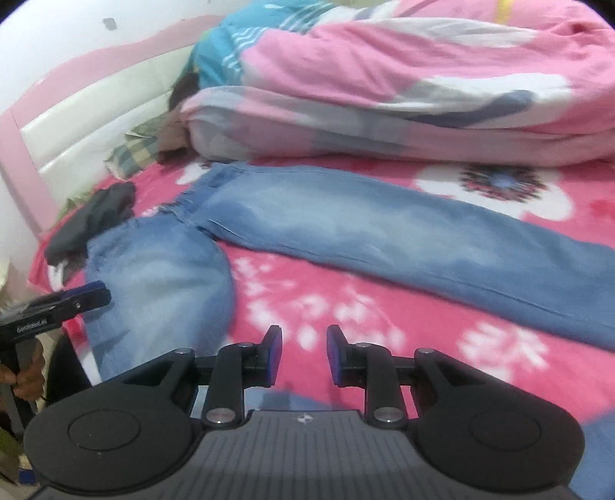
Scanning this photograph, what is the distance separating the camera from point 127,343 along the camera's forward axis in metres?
0.270

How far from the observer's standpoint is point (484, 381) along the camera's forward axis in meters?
0.066

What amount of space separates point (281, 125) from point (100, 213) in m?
0.425

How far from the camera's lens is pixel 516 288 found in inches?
8.08

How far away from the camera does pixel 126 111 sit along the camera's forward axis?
880mm

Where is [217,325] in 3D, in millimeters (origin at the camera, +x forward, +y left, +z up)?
(264, 84, -60)

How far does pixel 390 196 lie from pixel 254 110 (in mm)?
306

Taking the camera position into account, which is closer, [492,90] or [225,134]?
[492,90]

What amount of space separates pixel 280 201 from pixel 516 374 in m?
0.361

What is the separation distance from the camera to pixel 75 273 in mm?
436

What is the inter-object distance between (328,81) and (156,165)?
0.669m

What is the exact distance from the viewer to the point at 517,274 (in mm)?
217

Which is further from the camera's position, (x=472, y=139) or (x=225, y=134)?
(x=225, y=134)

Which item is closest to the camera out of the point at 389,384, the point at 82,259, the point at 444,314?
the point at 389,384

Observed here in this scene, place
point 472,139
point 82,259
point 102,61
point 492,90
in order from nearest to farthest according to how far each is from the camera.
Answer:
point 492,90 → point 472,139 → point 82,259 → point 102,61

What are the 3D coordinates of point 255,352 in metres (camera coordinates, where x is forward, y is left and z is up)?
(0.097, 0.017, -0.032)

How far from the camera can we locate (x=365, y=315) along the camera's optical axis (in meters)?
0.239

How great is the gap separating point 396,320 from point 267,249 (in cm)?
17.3

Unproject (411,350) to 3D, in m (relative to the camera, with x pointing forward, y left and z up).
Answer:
(0.202, -0.082, -0.067)

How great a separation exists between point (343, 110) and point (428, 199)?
0.612 ft

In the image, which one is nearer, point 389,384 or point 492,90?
point 389,384

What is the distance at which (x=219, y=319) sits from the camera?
26.9 cm

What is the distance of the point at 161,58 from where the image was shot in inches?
36.41
